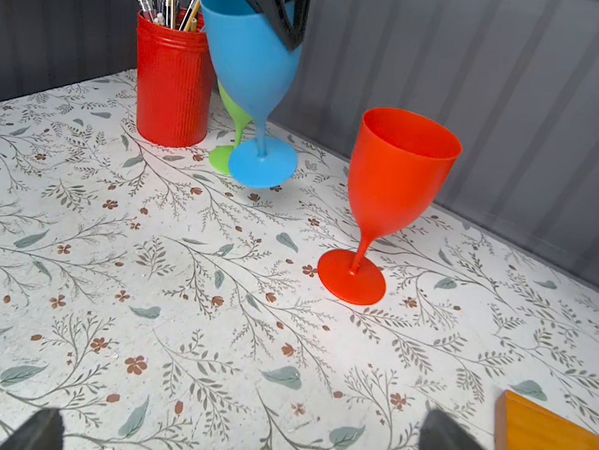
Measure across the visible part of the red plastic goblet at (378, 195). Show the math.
Real size ≈ 18.5 cm
Endpoints: (328, 289), (422, 116)
Size in the image = sqrt((422 - 328)^2 + (289 - 116)^2) = 197 px
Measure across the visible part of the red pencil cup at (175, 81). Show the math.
Real size ≈ 14.8 cm
Endpoints: (174, 146), (176, 31)
Size in the image = sqrt((176 - 174)^2 + (146 - 31)^2) = 115 px
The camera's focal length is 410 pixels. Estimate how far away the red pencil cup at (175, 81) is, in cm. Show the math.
Distance = focal length * real size / size in the image = 410 * 14.8 / 115 = 52.8 cm
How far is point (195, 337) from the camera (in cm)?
35.8
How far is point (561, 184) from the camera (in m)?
0.52
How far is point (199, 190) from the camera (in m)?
0.52
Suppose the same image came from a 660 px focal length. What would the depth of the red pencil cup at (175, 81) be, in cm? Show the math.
Distance = focal length * real size / size in the image = 660 * 14.8 / 115 = 84.9 cm
